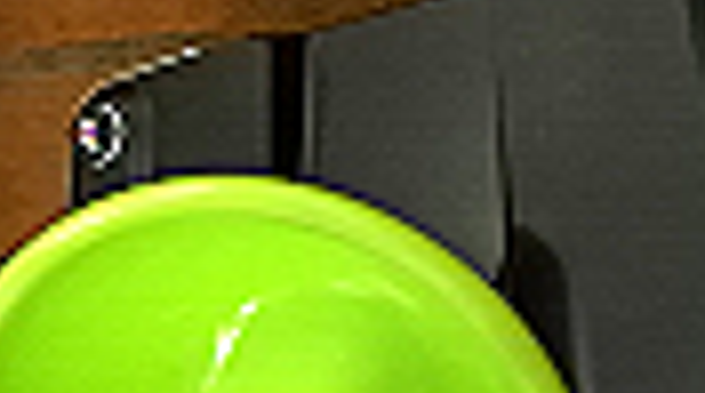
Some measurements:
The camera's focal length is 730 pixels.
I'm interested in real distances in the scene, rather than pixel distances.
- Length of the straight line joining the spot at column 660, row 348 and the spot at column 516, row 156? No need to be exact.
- 15 cm.
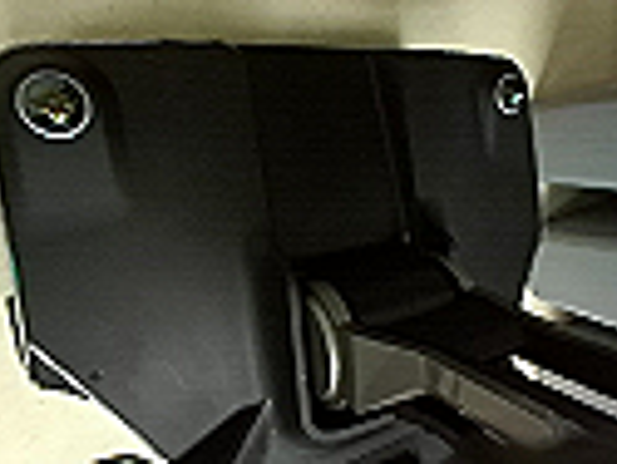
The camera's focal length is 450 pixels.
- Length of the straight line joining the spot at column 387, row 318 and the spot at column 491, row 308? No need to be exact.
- 10 cm.
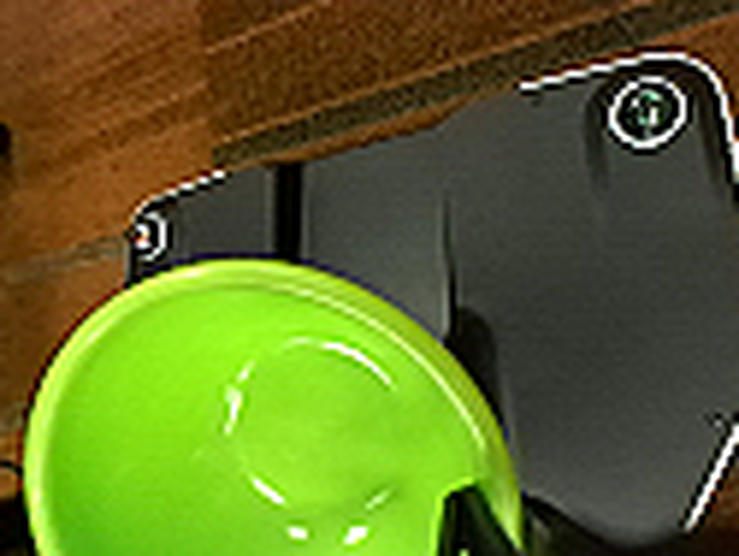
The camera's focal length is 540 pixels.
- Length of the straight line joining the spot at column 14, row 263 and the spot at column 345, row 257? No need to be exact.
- 103 cm.
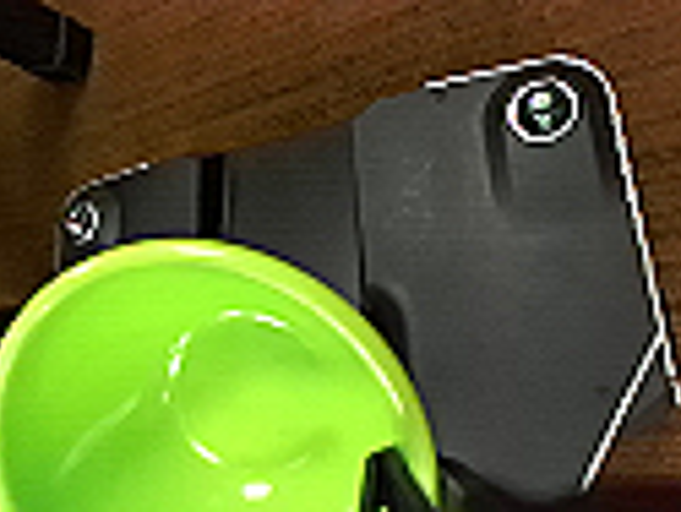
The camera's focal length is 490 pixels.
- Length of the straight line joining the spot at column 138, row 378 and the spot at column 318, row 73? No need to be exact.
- 56 cm.
